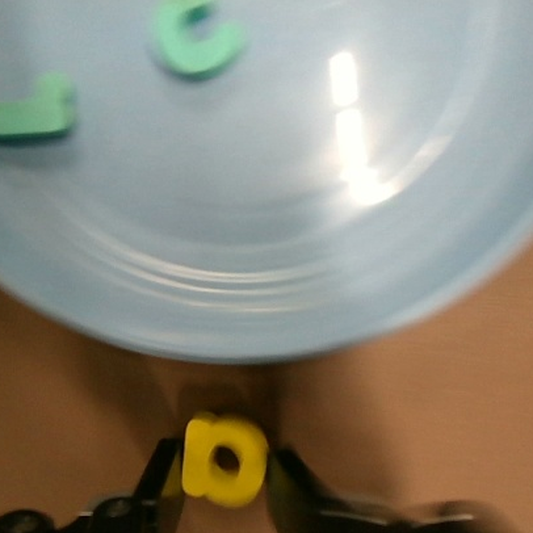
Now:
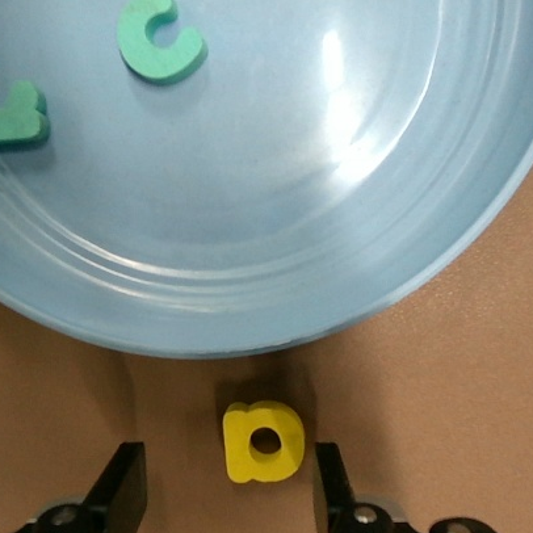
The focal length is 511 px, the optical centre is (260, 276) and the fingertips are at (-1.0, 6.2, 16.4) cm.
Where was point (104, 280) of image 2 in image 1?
[117, 275]
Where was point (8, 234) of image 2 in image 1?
[26, 230]
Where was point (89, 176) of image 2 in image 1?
[110, 172]
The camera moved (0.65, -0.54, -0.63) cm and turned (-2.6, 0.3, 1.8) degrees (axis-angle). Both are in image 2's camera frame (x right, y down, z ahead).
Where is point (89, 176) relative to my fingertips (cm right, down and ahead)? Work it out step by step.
In image 1: (110, 172)
Lens distortion: small
Without the rotation = (110, 172) rotated by (2.6, -0.3, -1.8) degrees = (102, 152)
Shift in y = 152 − 176 = -24 px
Pixels from centre = 152 − 276 = -124 px
Depth = (focal length × move down − pixels from centre × move ahead) / shift = (511 × (-0.54) − (-124) × (-0.63)) / (-24) = (-275.94 − 78.12) / (-24) = -354.06 / (-24) = 14.8 cm
Right of the camera = (x − centre x) × depth / focal length = (89 − 260) × 14.8 / 511 = -5.0 cm
Down from the camera = (y − centre y) × depth / focal length = (176 − 276) × 14.8 / 511 = -2.9 cm
Offset = (right, down, depth) − fingertips = (-5.0, -2.9, 14.8) − (-1.0, 6.2, 16.4) = (-4.0, -9.1, -1.6) cm
If I closed now, would that point be between the fingertips? no
